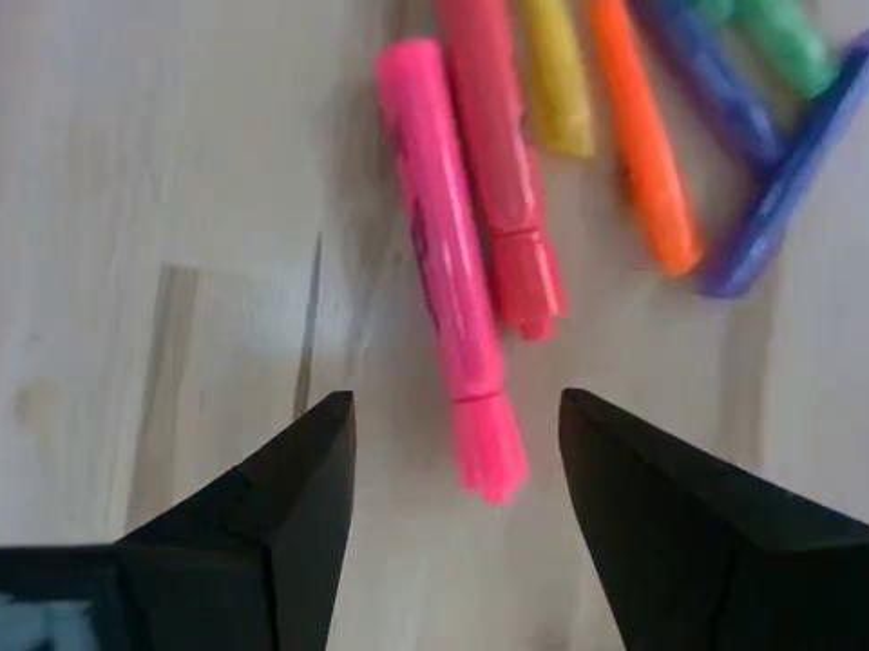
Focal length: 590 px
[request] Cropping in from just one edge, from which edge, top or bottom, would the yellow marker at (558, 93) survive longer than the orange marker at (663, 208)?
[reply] bottom
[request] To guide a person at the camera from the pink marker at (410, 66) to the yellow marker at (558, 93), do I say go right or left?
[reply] right
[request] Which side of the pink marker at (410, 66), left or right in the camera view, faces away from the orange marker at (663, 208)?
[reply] left
